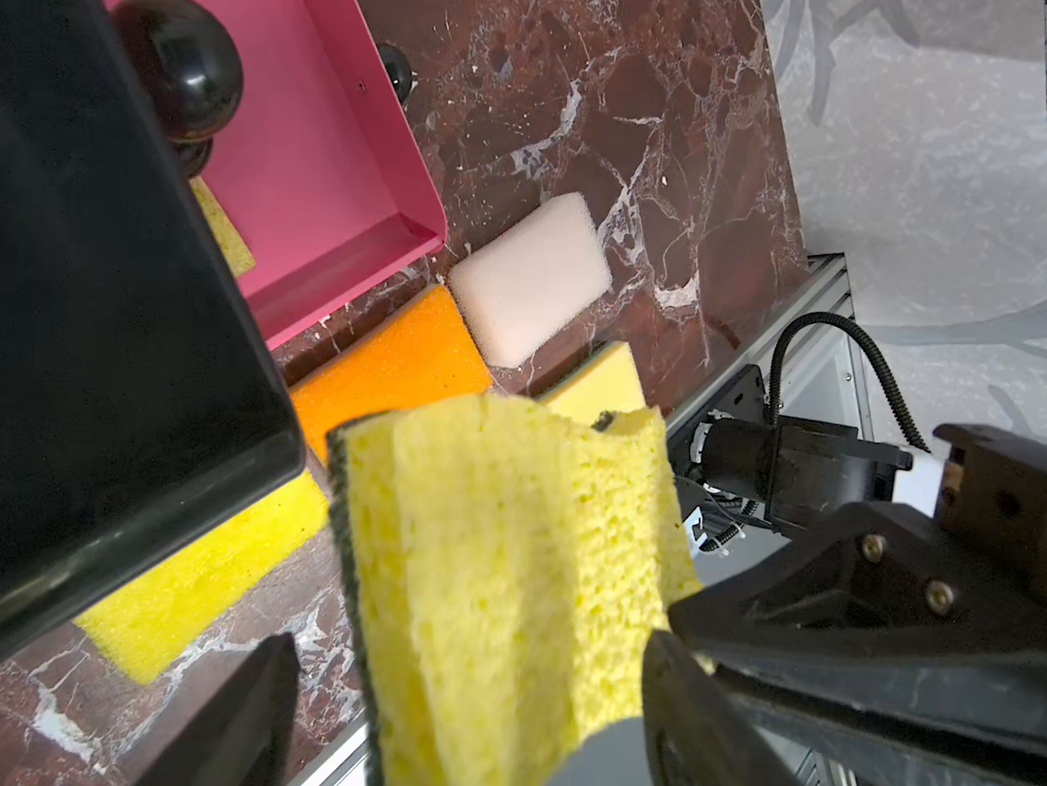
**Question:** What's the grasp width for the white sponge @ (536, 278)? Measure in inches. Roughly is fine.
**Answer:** approximately 3 in

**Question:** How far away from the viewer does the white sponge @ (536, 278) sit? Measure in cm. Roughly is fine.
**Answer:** approximately 35 cm

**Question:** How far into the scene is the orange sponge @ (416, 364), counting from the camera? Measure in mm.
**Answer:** approximately 317 mm

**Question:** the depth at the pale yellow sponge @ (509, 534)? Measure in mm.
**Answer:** approximately 92 mm

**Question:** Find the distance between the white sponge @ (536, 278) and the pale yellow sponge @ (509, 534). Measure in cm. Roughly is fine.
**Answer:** approximately 28 cm

